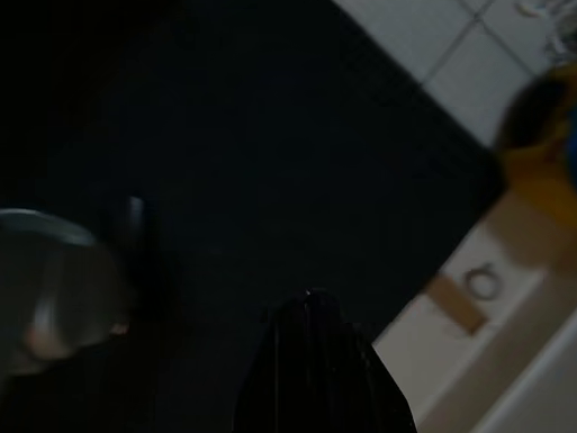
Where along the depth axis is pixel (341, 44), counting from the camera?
64 cm, roughly.
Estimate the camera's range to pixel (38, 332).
25 cm.
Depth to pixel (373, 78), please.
Around 65 cm.
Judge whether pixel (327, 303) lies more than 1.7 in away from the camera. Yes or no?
Yes
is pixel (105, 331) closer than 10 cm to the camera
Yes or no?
No
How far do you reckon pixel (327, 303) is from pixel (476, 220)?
Looks like 65 cm.
